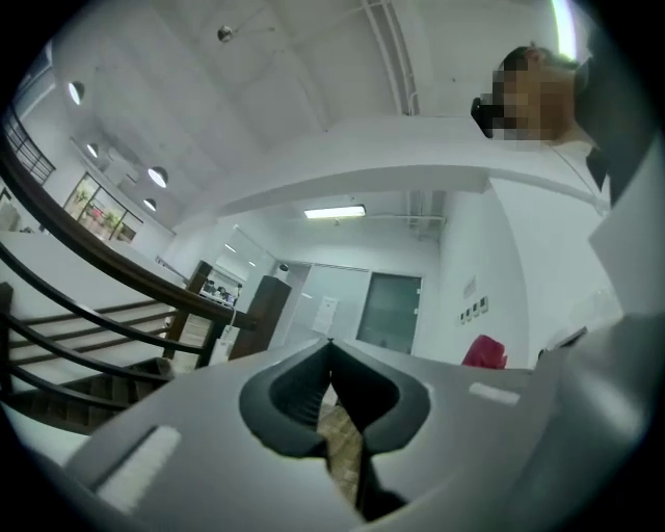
Question: How far does the spot at pixel (339,138) lie from the point of view of this shot?
Answer: 1.34 meters.

Question: How far does the spot at pixel (378,166) lie from the point of view of this shot?
Answer: 0.85 meters.

Question: How far does the spot at pixel (295,135) lie from the point of view of this shot?
Answer: 1.98 meters.

Question: How far does the spot at pixel (383,160) lie from the point of view of this shot?
Answer: 0.87 meters.

Question: How far does the spot at pixel (344,282) lie from the point of view of this shot?
Answer: 2.62 meters.

